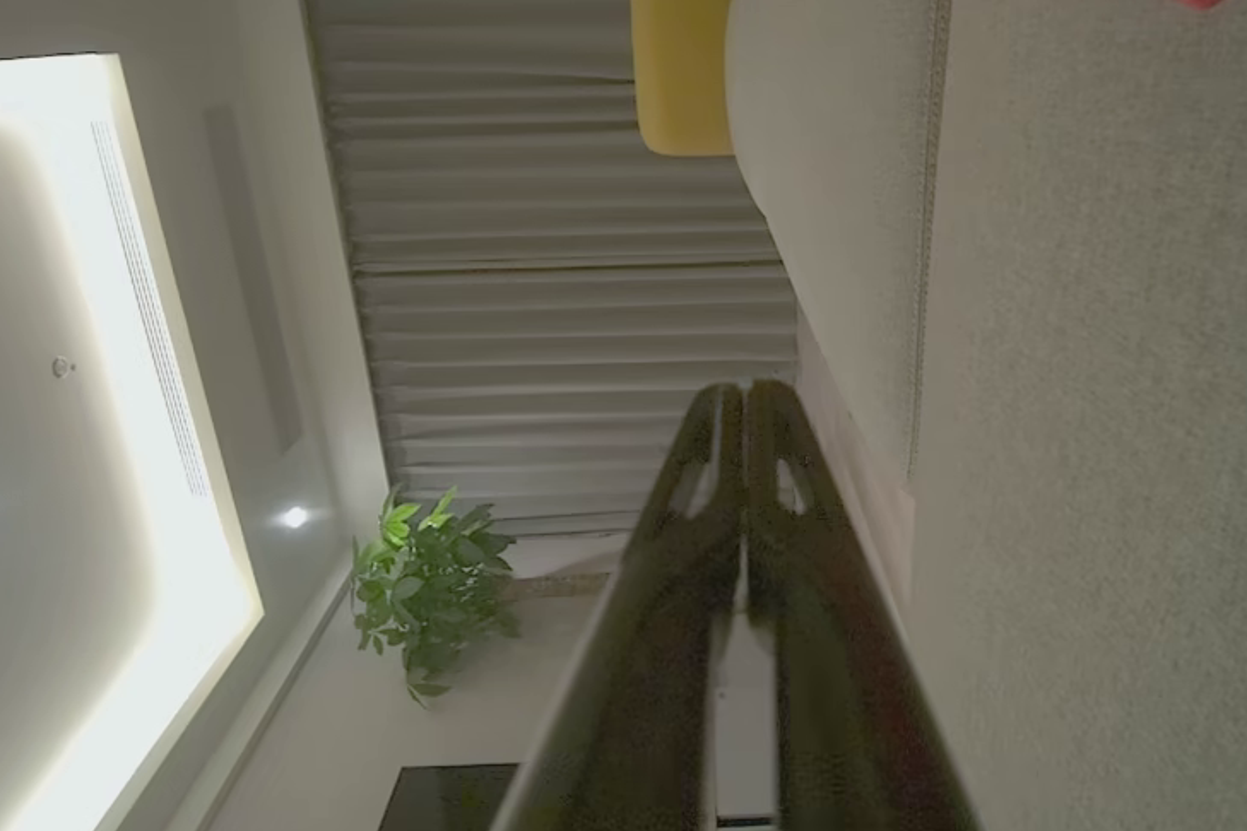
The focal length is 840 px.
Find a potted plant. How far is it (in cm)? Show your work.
Position in the image: (435, 570)
Endpoints: (355, 604), (506, 591)
Apparent span = sqrt((506 - 355)**2 + (604 - 591)**2) = 152 px
True span ~ 62.0 cm
Distance = focal length * true span / apparent span = 840 * 62.0 / 152 = 342.6 cm
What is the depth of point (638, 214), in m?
3.849
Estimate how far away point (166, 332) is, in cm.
270.9
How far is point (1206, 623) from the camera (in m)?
0.184
